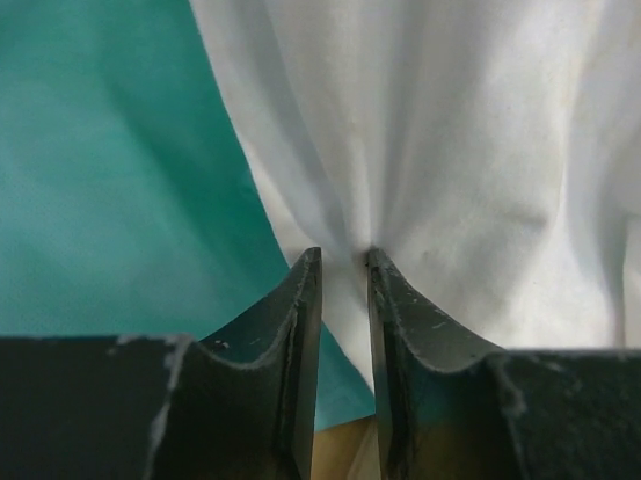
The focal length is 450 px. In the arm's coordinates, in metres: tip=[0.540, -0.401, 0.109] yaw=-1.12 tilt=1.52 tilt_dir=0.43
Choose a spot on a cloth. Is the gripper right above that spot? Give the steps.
Cloth: pixel (472, 100)
Where the gripper would land: (346, 260)
Offset right in the image ≈ 0.013 m
Offset up in the image ≈ 0.026 m
Image right, in the arm's axes = (cos(yaw), sin(yaw)) = (cos(-1.12), sin(-1.12)) = (0.436, -0.900)
Image up, in the arm's axes = (-sin(yaw), cos(yaw)) = (0.900, 0.436)
Move = offset right × image right + offset up × image up = 0.013 × (0.436, -0.900) + 0.026 × (0.900, 0.436) = (0.029, 0.000) m
New position = tip + move = (0.540, -0.401) + (0.029, 0.000) = (0.569, -0.401) m
Distance to move = √(0.029² + 0.000²) = 0.029 m
Lined up (within 0.02 m)? 0.029 ≥ 0.02, so no
